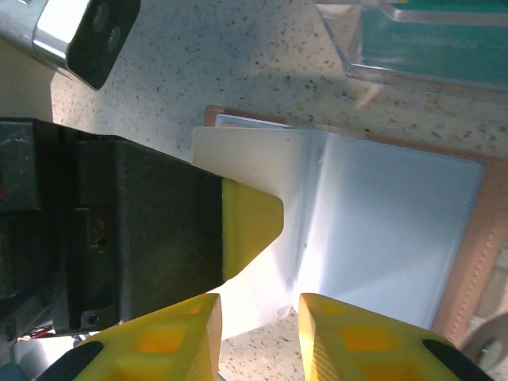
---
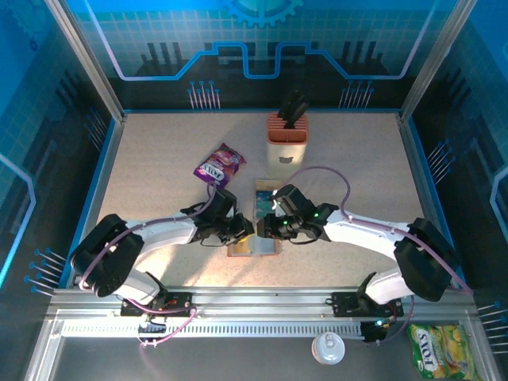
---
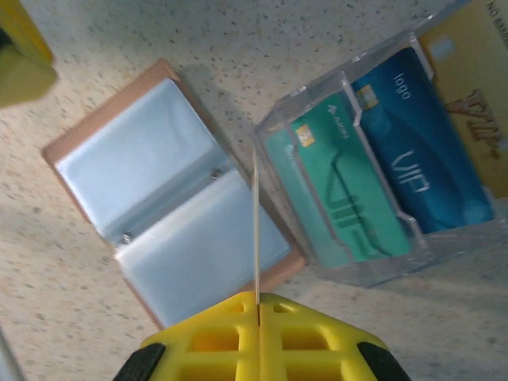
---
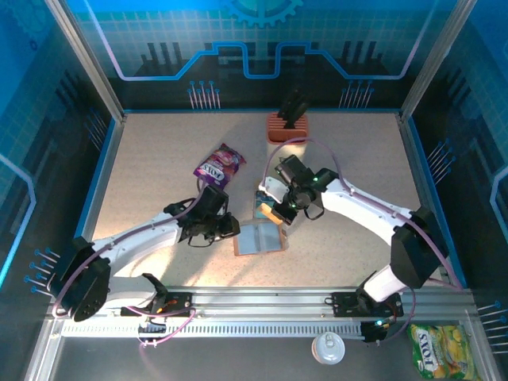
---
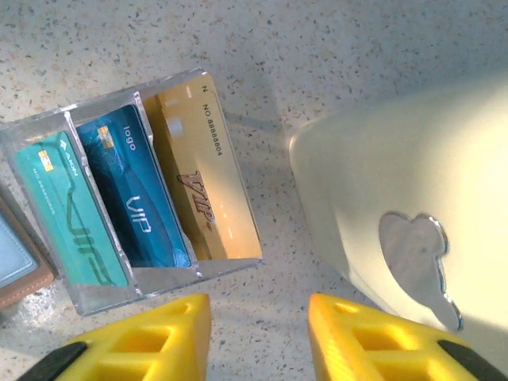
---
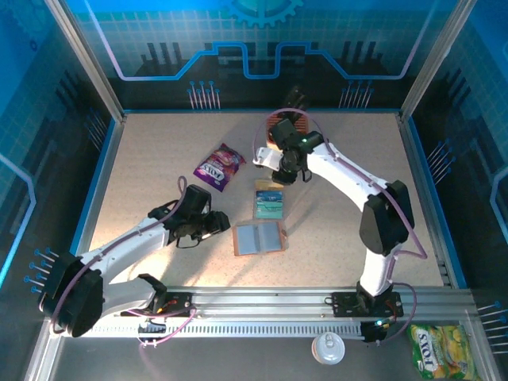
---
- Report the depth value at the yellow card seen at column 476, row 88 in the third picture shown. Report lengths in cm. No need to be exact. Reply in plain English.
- The camera is separated from the yellow card seen at column 476, row 88 in the third picture shown by 14 centimeters.
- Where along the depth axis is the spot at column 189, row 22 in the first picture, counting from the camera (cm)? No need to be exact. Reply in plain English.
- Along the camera's viewing axis, the spot at column 189, row 22 in the first picture is 20 centimeters out.
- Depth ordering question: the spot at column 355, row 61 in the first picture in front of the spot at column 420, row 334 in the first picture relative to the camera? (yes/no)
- No.
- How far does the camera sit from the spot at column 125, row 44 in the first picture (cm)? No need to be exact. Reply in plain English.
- The camera is separated from the spot at column 125, row 44 in the first picture by 25 centimeters.
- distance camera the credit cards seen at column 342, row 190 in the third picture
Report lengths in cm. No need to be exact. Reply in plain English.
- Measured from the camera, the credit cards seen at column 342, row 190 in the third picture is 16 centimeters away.
